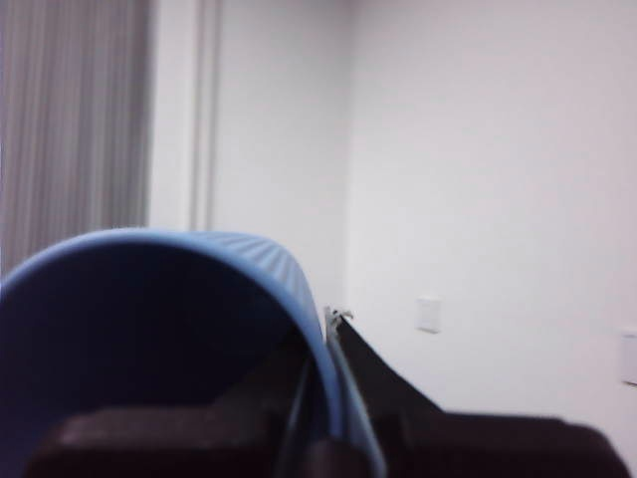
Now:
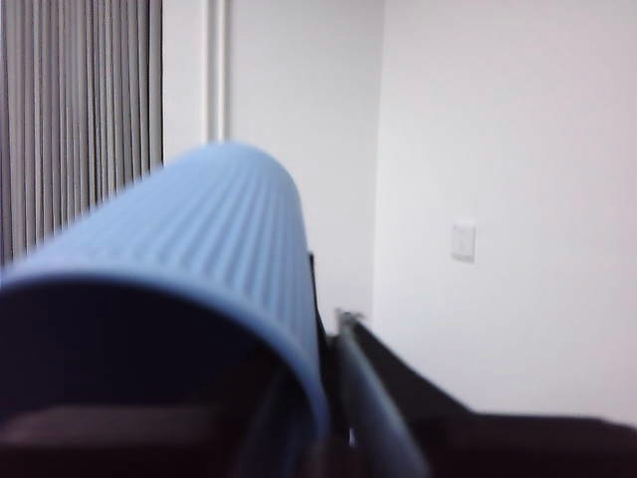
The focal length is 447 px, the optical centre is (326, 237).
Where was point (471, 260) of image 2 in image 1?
[436, 332]
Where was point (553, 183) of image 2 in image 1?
[505, 267]
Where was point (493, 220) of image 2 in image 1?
[455, 296]
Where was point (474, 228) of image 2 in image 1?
[438, 302]
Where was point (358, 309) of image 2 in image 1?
hidden
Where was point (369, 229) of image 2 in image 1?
[341, 298]
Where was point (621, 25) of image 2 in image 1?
[556, 142]
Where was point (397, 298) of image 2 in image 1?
hidden
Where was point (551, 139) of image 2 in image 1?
[502, 230]
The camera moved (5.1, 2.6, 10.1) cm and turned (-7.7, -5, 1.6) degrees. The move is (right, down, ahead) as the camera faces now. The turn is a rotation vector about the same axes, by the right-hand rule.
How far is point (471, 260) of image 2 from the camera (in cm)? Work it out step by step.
Same point in image 1: (436, 332)
Lens distortion: small
With the camera's turn undone = (436, 332) rotated by (7.7, 5, -1.6) degrees = (478, 269)
Shift in y = 269 - 260 = 9 px, too small to triangulate
Depth by eye ≈ 106.5 cm
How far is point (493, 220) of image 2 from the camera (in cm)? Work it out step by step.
Same point in image 1: (455, 296)
Lens distortion: small
With the camera's turn undone = (455, 296) rotated by (7.7, 5, -1.6) degrees = (498, 232)
Shift in y = 232 - 220 = 12 px
Pixels from centre = 232 - 237 = -5 px
Depth = (focal length * move down - pixels from centre * move ahead) / shift = (447 * 2.6 - (-5) * 10.1) / 12 = (1162.2 - (-50.5)) / 12 = 1212.7 / 12 = 101.1 cm
